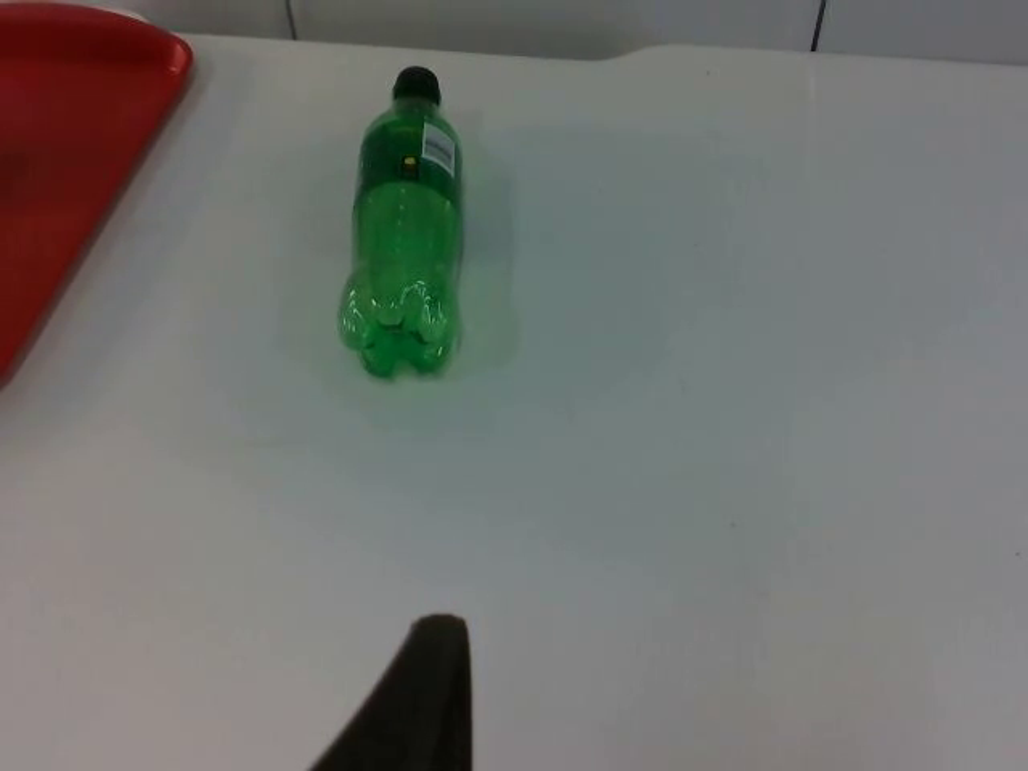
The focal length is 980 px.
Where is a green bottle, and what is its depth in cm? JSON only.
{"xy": [397, 309], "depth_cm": 49.0}
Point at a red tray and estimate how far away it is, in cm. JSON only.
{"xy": [90, 79], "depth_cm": 71.3}
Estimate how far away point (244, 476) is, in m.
0.482
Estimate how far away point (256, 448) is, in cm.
49.3
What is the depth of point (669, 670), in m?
0.409
